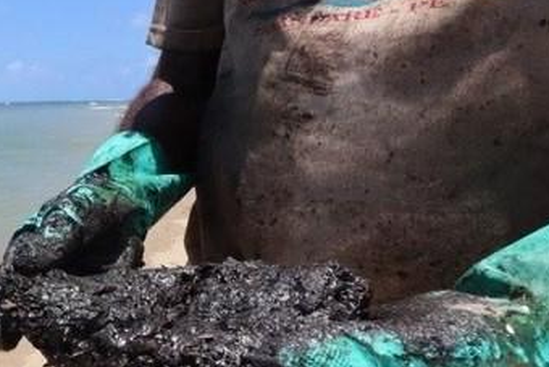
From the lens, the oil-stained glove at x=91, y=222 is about 101.8 centimetres away.
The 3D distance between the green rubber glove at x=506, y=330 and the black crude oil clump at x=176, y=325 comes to 20.6 centimetres.
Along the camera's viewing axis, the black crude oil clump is 83.5 centimetres out.
